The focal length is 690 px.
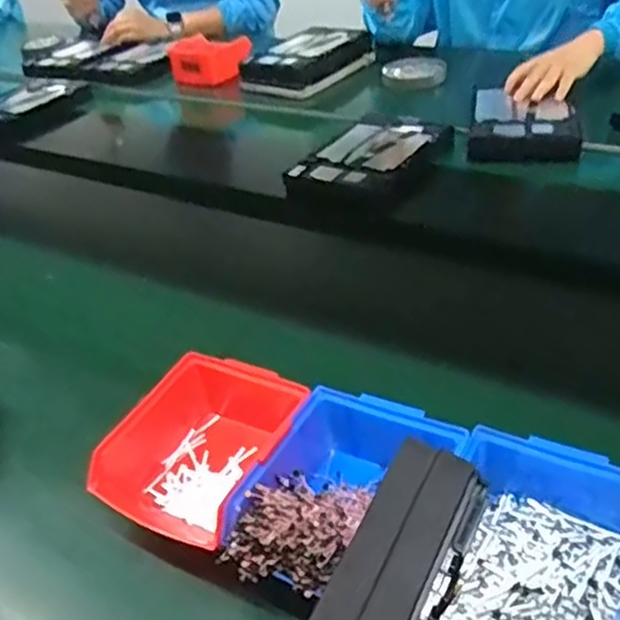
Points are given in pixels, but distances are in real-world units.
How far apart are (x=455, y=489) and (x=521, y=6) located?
130.7 cm

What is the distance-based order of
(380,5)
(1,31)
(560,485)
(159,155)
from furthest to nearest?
1. (1,31)
2. (159,155)
3. (380,5)
4. (560,485)

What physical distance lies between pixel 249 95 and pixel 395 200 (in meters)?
0.514

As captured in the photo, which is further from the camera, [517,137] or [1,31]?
[1,31]

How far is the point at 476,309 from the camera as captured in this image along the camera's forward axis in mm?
832

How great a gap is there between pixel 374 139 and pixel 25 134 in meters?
0.719

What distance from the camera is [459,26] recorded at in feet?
4.474

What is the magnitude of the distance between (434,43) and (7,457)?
1.200 m

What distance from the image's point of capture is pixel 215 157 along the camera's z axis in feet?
6.383

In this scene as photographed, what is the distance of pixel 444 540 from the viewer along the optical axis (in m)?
0.177

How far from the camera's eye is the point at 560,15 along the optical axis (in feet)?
4.107

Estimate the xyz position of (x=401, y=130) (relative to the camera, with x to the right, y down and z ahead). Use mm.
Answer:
(135, -265, 1021)

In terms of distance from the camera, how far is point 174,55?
1.380 metres

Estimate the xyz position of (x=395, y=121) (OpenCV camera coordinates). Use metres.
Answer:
(0.130, -0.288, 1.058)

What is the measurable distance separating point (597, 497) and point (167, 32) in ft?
4.887

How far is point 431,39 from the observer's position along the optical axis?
1.441 m

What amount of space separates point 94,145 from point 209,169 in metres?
0.478

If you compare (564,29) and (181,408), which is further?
(564,29)

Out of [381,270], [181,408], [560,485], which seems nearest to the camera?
[560,485]

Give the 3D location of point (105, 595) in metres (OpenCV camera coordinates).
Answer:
(-0.141, 0.197, 0.475)

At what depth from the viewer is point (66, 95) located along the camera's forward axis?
1365mm

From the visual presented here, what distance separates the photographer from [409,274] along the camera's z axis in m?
0.887

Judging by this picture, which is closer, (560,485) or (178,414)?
(560,485)
